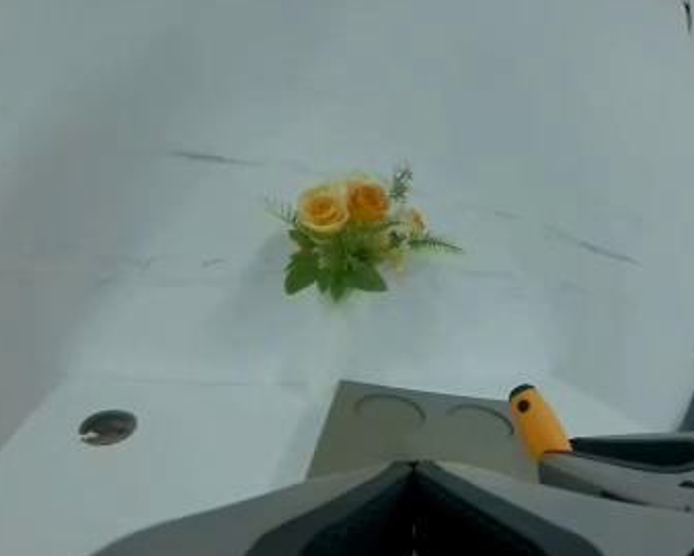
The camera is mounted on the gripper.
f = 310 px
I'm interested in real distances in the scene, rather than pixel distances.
Can you measure the spot at <553, 376> to the spot at <146, 314>?

Roughly 75.1 centimetres.

What's the distance from my viewpoint to the spot at <138, 314>?

I'd say 38.3 centimetres.

Guess how far the spot at <670, 425> is from the lens.

Close to 93.0 centimetres.

